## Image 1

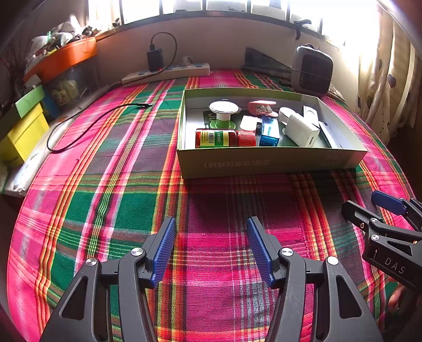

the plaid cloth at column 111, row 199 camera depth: 138 mm.
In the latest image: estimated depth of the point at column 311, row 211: 129 mm.
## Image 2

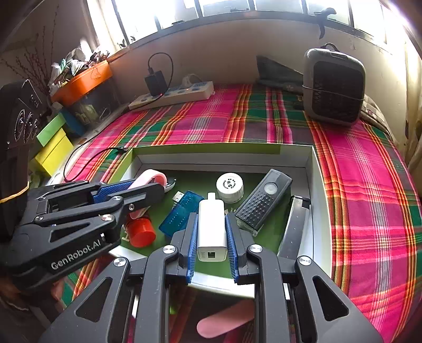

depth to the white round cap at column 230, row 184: 159 mm.
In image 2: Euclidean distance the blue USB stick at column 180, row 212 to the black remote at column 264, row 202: 80 mm.
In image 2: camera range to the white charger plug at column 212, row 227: 104 mm.
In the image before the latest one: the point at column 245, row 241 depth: 116 mm.
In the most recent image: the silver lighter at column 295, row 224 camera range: 128 mm.
